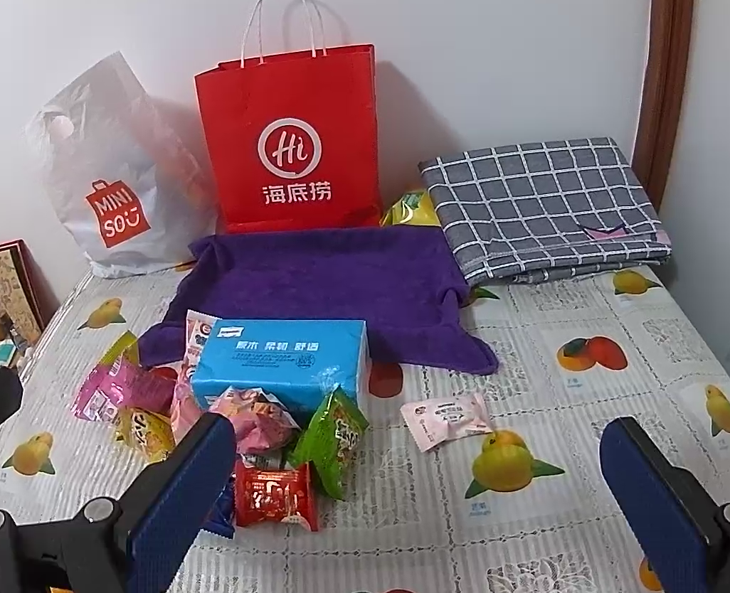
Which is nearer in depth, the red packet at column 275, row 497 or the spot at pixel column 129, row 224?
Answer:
The red packet at column 275, row 497 is nearer.
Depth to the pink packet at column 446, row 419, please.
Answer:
The pink packet at column 446, row 419 sits about 0.358 metres away.
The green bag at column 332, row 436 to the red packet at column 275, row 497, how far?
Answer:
roughly 0.066 metres
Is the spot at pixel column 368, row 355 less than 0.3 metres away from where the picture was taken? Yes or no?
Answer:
No.
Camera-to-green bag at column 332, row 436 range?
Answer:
Estimated at 0.321 metres.
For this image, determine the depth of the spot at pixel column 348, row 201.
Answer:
Looks like 0.587 metres.
